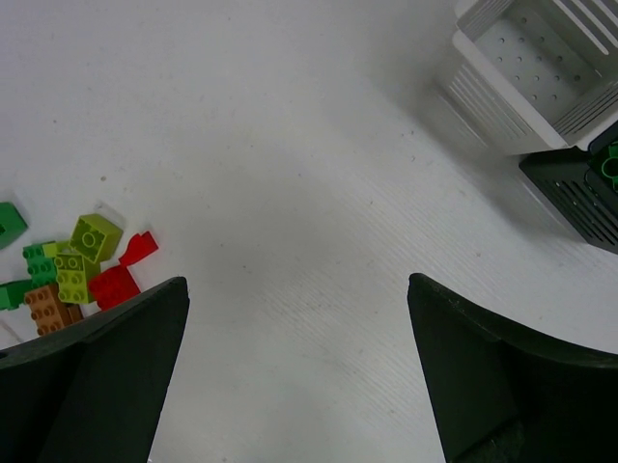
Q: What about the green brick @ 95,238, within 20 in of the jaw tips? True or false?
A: True
